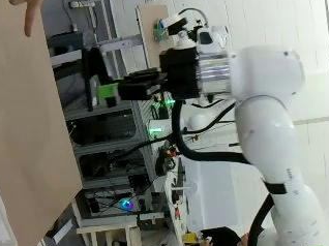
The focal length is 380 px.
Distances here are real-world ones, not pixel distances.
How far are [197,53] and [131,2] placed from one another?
3.530 meters

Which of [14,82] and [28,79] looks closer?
[14,82]

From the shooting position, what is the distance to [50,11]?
9.505ft

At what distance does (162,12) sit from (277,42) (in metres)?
1.506

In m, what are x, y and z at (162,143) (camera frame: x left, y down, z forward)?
(0.020, 0.145, 2.733)

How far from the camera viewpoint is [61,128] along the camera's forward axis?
1.026 metres

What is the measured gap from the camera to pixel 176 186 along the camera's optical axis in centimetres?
265.2

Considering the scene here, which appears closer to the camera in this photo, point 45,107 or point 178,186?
point 45,107

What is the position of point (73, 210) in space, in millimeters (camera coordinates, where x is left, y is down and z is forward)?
(722, 668, 2821)

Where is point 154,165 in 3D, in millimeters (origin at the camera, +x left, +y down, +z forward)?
(71, 304, 2667)

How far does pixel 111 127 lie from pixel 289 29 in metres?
2.172

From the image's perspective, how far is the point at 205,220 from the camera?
2.514 m

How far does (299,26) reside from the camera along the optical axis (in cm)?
366.9

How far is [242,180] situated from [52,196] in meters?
3.185

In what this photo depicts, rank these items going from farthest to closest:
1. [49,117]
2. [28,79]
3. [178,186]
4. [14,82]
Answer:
[178,186] → [49,117] → [28,79] → [14,82]

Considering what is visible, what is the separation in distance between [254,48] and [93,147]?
7.075ft

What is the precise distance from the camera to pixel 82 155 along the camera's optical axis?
291.0cm

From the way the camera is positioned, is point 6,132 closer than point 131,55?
Yes

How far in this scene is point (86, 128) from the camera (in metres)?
2.813

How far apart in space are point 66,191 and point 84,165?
1981 millimetres

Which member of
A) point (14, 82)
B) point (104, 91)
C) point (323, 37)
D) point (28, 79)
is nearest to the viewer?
point (104, 91)

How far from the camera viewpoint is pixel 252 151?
1.960 ft

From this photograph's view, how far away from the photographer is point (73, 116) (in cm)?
263.9
